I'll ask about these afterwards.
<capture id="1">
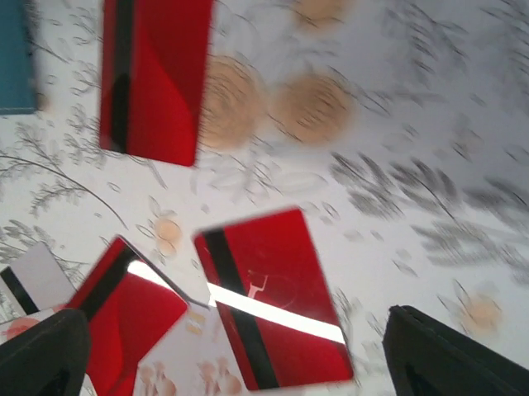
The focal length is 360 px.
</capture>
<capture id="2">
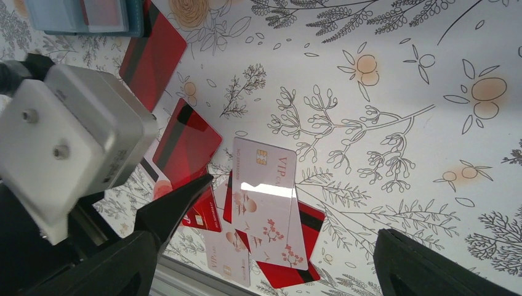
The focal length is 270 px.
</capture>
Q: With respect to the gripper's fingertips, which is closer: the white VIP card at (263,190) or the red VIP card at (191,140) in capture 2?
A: white VIP card
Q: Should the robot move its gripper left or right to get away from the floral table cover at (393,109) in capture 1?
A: left
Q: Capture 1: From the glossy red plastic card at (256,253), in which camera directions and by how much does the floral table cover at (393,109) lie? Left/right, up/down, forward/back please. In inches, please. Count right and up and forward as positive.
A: [+1.9, +2.3, -1.2]
